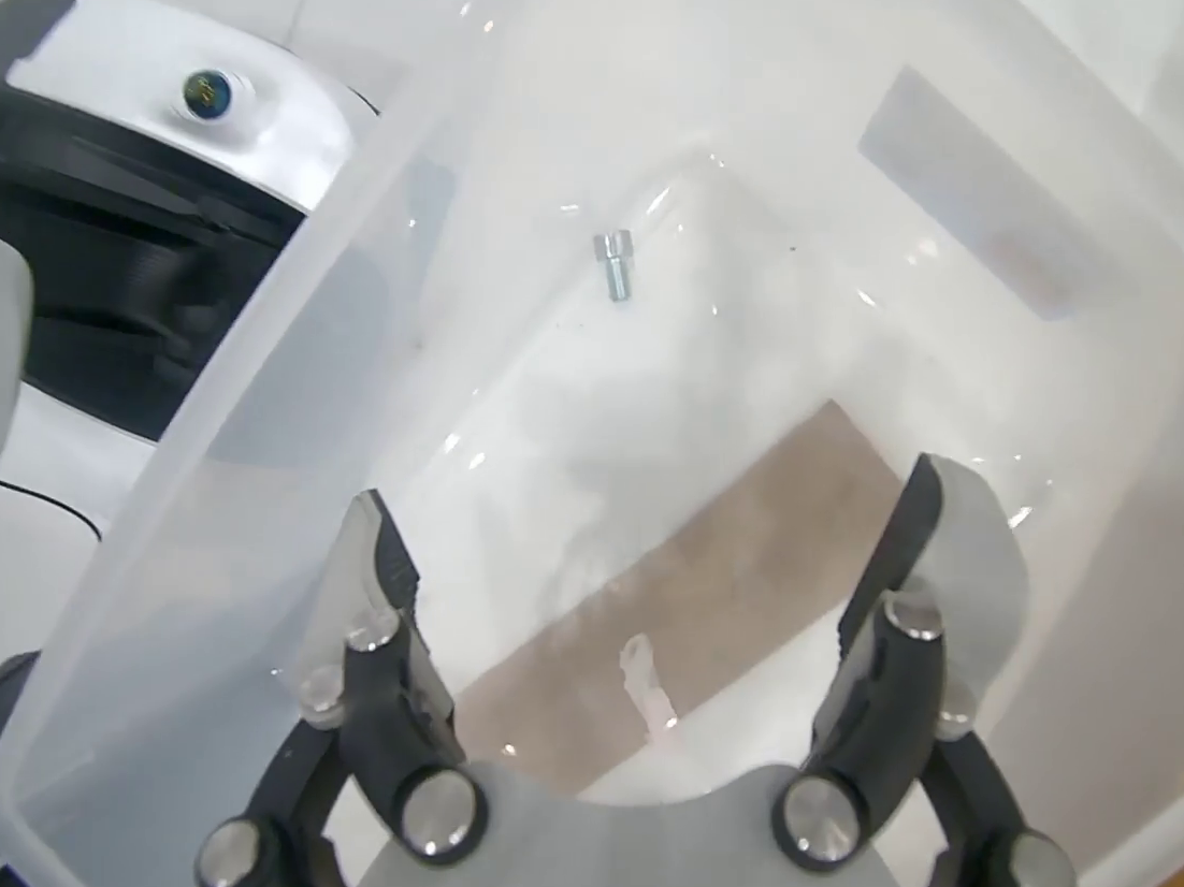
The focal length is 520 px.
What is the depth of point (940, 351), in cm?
17.0
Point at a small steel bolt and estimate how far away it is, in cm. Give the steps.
Location: (614, 266)
Edge pixels: (611, 231), (620, 302)
Span in the image = √((620 - 611)² + (302 - 231)²) = 72 px
Real span ≈ 2.4 cm
Distance = focal length · real span / span in the image = 520 · 2.4 / 72 = 17.3 cm
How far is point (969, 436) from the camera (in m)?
0.172
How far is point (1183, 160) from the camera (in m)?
0.156
